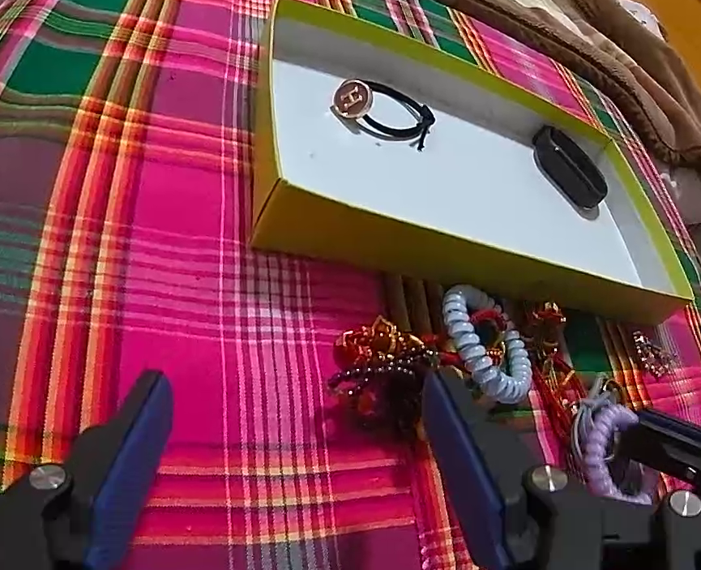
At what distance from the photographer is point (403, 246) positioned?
0.184 metres

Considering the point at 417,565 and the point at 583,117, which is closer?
the point at 417,565

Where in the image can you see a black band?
[570,166]

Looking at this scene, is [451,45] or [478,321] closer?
[478,321]

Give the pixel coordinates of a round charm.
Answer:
(360, 100)

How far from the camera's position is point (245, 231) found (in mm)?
181

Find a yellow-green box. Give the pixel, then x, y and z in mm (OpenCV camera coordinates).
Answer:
(465,263), at (46, -8, 197)

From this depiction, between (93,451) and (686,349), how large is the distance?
0.373 m

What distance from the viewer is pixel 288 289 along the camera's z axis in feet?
0.581

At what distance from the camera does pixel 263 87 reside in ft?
0.650

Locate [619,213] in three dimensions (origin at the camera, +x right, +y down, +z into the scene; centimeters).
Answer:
(20.5, -5.0, 33.6)

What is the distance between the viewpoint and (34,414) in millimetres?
114

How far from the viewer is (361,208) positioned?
0.540 ft

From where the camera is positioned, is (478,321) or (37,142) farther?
(478,321)

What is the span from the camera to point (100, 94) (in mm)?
182

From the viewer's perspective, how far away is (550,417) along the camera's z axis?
206 millimetres

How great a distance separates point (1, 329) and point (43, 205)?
49 millimetres

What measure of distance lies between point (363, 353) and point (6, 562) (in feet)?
0.423

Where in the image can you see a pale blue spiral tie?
(489, 349)

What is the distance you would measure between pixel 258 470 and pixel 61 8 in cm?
23.9

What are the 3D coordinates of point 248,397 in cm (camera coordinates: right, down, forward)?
(-3.1, 3.5, 15.0)
